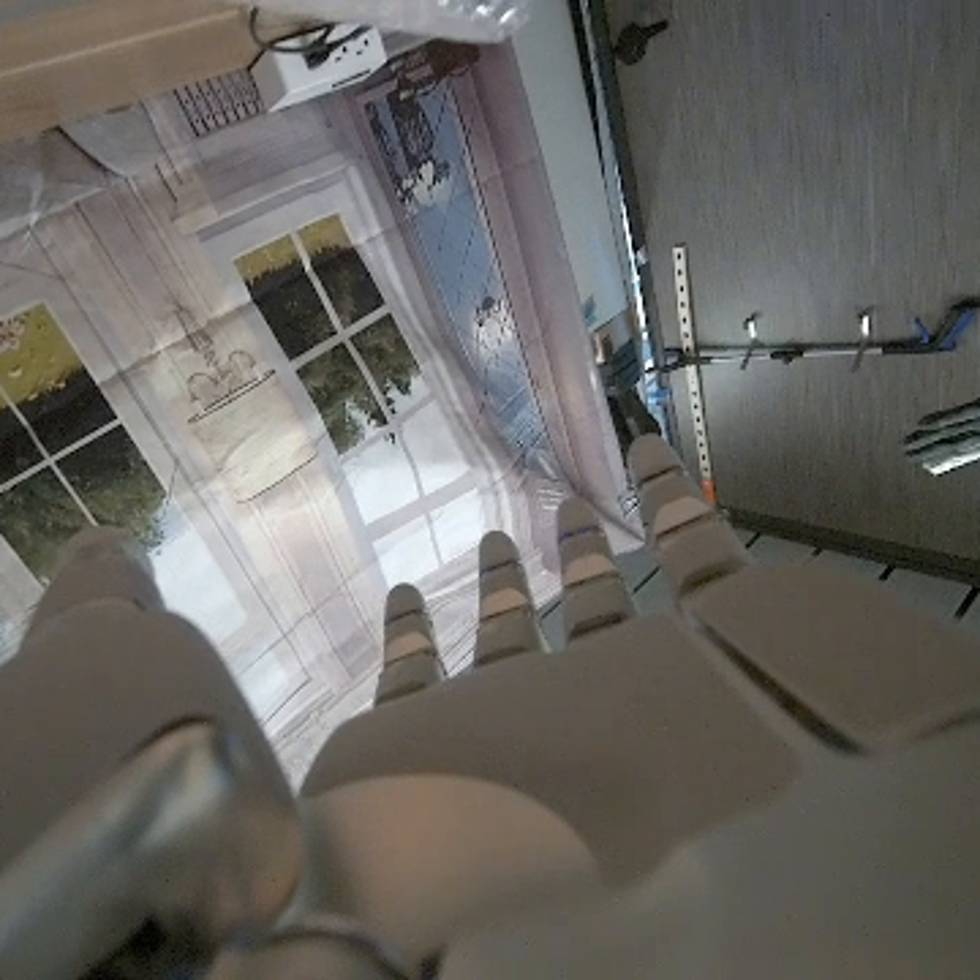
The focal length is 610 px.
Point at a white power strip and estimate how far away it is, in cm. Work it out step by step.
Position in the image: (295, 77)
Edge pixels: (257, 82), (381, 41)
Size in pixels = √((381 - 257)² + (82 - 41)²) = 131 px
Real size ≈ 14.7 cm
Depth = focal length × real size / size in pixels = 610 × 14.7 / 131 = 68.5 cm
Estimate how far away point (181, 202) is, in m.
0.660
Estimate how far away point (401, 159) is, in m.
0.820
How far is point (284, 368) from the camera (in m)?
0.713
